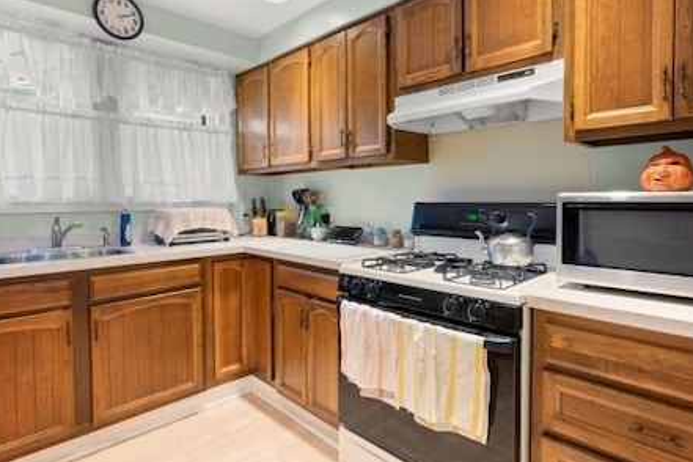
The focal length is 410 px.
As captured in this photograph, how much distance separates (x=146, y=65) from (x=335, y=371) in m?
2.29

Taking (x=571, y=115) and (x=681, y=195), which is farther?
(x=571, y=115)

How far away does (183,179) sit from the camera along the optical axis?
2939mm

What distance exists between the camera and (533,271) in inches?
68.9

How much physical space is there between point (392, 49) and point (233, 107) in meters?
1.51

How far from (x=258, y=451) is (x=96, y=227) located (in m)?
1.68

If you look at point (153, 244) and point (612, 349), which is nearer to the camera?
point (612, 349)

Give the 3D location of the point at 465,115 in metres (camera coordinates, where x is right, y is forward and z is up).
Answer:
(0.56, 1.93, 0.55)

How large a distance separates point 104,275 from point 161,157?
104 cm

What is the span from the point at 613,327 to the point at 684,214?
40 centimetres

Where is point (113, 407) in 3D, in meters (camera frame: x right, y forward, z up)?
(-1.21, 2.18, -0.91)

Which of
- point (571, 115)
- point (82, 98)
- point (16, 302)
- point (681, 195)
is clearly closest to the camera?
point (681, 195)

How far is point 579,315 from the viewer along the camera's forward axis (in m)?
1.29

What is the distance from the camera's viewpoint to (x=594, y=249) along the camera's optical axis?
141 cm

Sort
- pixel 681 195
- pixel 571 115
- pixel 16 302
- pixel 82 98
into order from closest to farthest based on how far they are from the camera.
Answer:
pixel 681 195
pixel 571 115
pixel 16 302
pixel 82 98

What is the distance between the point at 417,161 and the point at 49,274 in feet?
6.36

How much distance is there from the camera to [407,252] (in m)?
2.31

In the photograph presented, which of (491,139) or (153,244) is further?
(153,244)

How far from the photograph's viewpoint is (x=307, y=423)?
2.39 metres

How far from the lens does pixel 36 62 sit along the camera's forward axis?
2242 mm

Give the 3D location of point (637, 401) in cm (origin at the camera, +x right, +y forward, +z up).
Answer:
(81, 122, -47)

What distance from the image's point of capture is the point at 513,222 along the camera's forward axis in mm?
1938

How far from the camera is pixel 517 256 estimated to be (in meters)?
1.77
